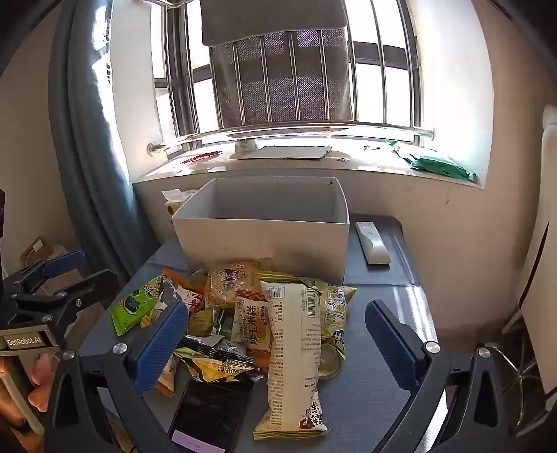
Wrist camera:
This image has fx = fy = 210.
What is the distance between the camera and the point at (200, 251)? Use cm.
About 35.8 cm
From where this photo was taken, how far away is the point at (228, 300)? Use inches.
About 10.6 in
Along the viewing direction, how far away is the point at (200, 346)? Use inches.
About 7.1 in
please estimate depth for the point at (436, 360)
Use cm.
About 5.0 cm
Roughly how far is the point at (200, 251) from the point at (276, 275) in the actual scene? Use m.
About 0.147 m
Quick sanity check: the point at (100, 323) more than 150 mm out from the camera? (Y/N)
Y
